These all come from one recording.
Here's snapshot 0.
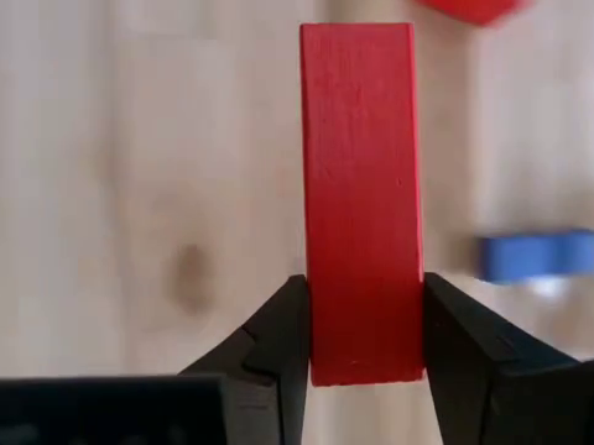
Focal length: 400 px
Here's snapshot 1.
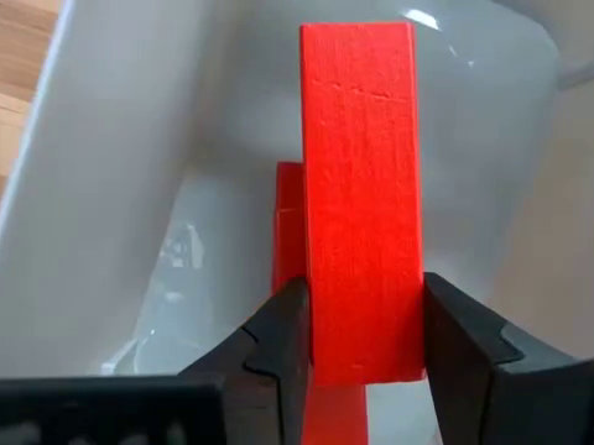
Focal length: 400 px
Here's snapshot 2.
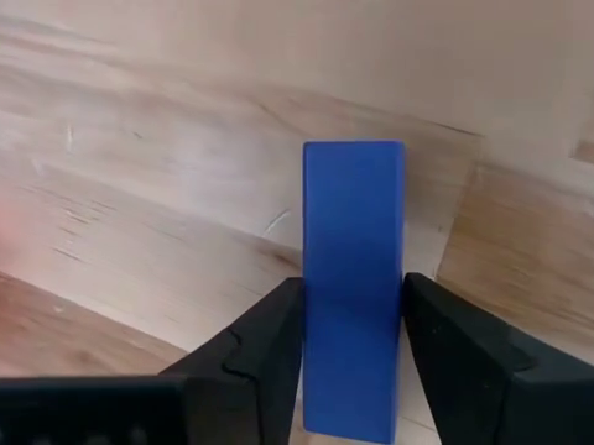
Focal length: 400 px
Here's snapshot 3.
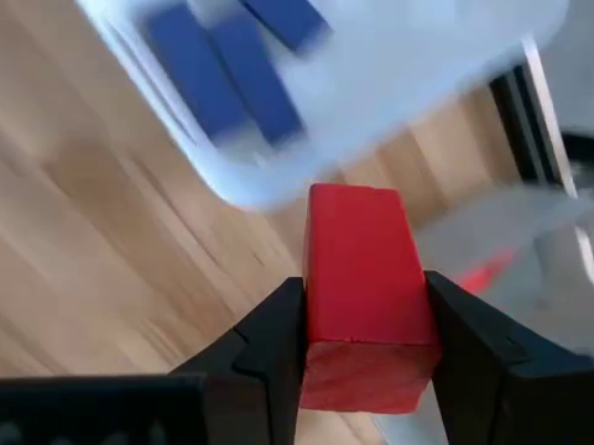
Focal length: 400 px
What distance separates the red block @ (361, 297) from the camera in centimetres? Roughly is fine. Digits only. 9
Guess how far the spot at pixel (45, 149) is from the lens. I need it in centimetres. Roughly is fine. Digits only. 23
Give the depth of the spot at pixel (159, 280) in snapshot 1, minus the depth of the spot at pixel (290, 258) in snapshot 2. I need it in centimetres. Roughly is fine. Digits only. 4
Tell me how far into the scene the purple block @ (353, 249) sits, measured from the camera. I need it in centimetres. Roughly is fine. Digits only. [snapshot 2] 9
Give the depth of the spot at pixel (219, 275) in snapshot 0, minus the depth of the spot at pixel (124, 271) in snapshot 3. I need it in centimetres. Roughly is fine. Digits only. -8
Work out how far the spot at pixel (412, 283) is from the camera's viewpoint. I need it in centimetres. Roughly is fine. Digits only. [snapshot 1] 9
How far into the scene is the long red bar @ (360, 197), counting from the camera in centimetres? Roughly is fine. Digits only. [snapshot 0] 9
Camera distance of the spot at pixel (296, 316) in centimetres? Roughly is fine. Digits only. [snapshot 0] 8
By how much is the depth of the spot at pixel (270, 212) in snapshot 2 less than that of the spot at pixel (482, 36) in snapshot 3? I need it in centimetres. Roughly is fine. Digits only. 15
